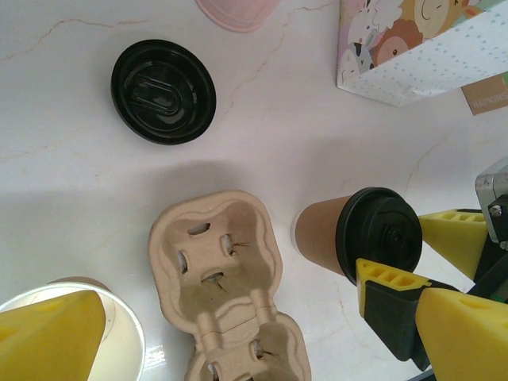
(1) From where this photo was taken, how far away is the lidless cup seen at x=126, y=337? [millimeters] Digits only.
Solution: 204
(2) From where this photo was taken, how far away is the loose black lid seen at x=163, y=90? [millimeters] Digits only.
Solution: 279
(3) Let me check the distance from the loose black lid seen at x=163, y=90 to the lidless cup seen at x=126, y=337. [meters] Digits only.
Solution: 0.201
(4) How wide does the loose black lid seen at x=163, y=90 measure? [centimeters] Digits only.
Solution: 9.0
